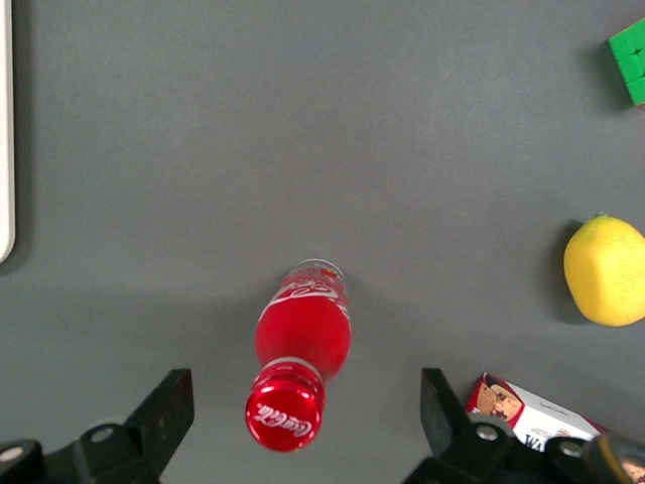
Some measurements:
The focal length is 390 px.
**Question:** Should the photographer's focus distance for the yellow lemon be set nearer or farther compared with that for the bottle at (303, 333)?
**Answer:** farther

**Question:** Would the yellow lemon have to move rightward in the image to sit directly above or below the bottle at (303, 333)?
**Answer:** no

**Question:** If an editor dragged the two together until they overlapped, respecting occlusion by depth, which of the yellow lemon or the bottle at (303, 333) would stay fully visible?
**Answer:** the bottle

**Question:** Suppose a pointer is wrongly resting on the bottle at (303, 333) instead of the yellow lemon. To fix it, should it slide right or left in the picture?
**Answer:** right

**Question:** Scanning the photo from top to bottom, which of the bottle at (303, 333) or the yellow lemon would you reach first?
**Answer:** the yellow lemon

